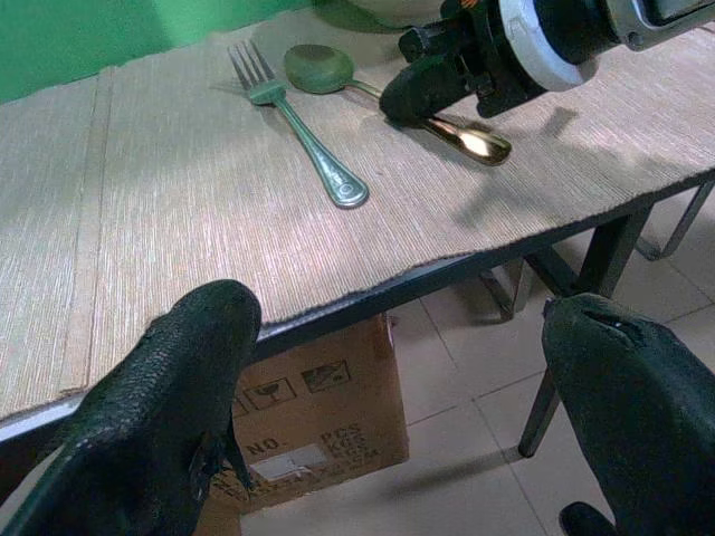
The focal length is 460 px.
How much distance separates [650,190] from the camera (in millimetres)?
214

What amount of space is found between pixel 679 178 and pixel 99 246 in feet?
0.996

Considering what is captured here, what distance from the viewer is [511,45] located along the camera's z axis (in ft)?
0.603

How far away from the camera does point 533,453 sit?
2.442ft

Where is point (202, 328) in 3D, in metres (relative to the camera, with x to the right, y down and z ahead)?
(-0.027, 0.010, 0.076)

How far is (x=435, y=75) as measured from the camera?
221mm

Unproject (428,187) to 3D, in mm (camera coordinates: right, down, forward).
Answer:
(35, -43, 236)

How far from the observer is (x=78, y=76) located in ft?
1.280

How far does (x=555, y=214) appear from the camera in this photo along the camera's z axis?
0.214 meters

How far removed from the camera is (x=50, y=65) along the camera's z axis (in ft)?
1.238

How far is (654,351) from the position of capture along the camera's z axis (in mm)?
68

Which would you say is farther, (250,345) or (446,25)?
(446,25)

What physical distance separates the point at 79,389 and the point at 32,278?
87 mm

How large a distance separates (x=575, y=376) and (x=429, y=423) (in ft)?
2.479

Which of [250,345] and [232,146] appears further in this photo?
[232,146]

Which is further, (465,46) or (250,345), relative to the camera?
(465,46)

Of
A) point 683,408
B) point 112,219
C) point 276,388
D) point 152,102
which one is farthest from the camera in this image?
point 276,388

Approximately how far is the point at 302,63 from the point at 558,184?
193 mm

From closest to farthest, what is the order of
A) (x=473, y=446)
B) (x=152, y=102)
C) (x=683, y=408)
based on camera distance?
1. (x=683, y=408)
2. (x=152, y=102)
3. (x=473, y=446)

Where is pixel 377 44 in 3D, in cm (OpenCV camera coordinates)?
(1.2, -16.8, 33.5)

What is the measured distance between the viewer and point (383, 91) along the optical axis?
0.267m

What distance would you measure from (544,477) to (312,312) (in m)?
0.693

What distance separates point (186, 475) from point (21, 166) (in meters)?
0.347
